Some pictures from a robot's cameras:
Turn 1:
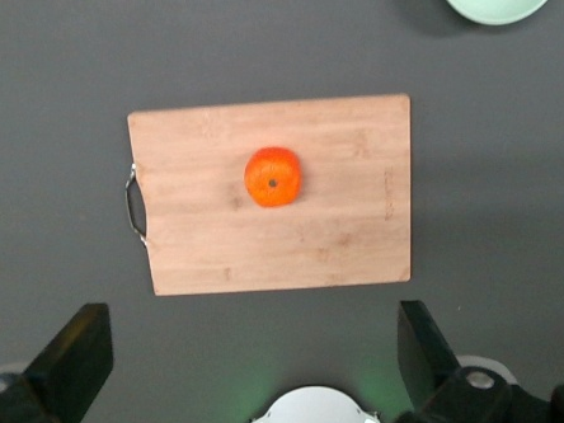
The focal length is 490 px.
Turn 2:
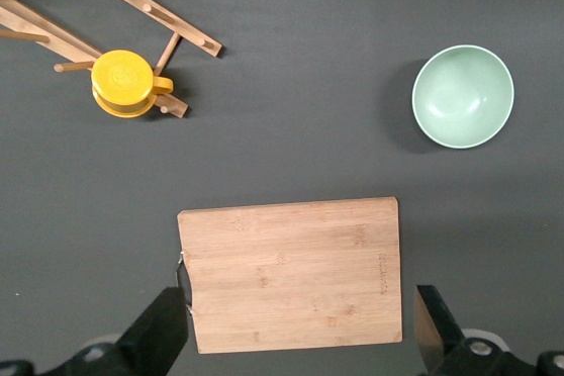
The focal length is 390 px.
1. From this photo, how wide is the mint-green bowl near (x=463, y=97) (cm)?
13.4 centimetres.
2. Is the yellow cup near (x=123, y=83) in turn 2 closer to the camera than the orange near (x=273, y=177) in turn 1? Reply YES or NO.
YES.
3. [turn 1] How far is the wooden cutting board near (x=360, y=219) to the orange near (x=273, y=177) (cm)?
14.0 centimetres.
